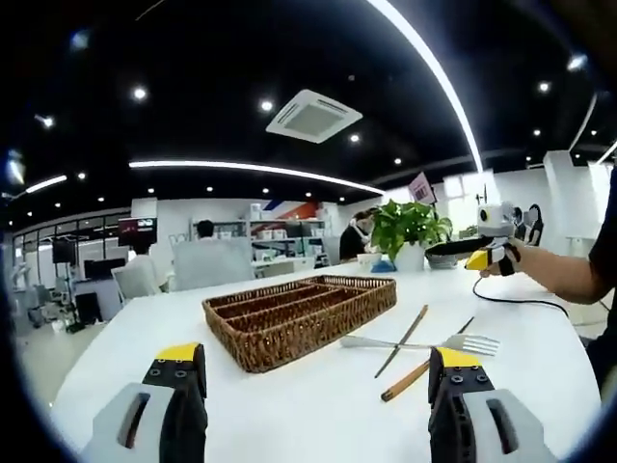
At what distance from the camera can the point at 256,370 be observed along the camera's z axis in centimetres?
20.6

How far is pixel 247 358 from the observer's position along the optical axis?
200 millimetres

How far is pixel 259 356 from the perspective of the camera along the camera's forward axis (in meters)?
0.207
